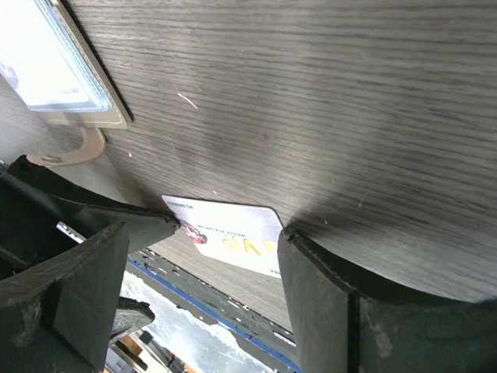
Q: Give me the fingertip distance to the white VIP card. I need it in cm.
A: 3.4
